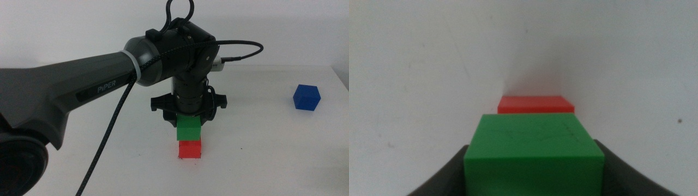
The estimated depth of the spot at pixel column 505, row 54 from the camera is 7.9 inches.
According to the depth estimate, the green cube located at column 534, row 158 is 3.7 inches from the camera.
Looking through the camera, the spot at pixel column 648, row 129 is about 8.3 inches away.
